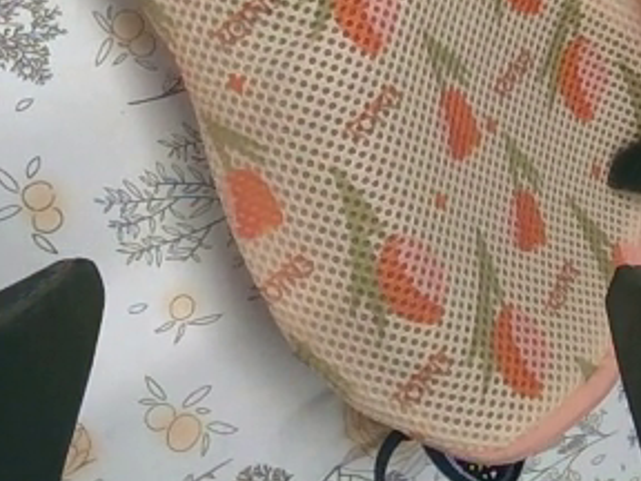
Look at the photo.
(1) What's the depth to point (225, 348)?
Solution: 30.1cm
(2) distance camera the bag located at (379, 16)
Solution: 25.5cm
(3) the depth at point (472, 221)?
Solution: 27.6cm
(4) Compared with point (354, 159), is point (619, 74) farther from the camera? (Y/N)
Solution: Y
